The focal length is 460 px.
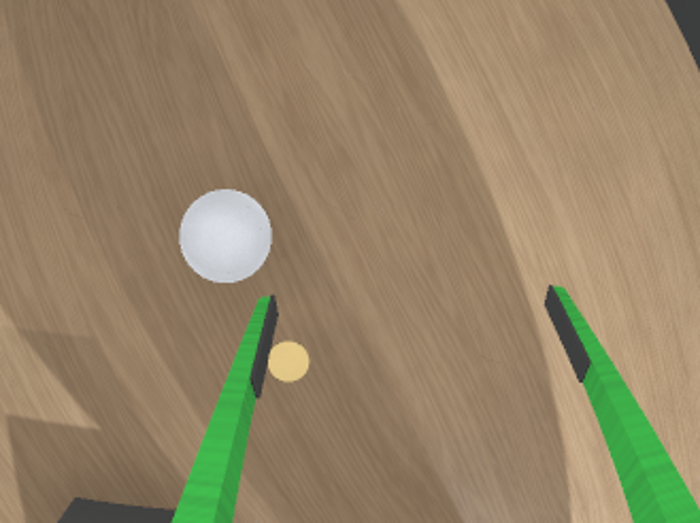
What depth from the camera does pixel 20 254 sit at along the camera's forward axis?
0.197 metres

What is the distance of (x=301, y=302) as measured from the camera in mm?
227

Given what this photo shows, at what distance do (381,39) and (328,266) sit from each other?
13.0 cm

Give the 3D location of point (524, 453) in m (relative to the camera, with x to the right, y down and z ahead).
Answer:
(0.107, 0.122, 0.255)

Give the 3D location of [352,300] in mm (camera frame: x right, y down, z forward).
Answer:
(1, 20, 232)

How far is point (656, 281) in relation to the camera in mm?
277

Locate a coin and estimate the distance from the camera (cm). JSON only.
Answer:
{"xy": [288, 360], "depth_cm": 22.4}

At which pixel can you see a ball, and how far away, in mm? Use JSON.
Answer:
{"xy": [226, 237], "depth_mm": 179}

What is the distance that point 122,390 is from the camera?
0.686 ft

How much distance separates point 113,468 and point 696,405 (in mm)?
420

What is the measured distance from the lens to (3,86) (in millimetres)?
191

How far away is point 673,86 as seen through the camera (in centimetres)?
28.4

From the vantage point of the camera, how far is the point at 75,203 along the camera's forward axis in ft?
0.667

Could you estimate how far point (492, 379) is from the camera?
9.81 inches

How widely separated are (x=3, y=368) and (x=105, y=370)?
2.53 inches
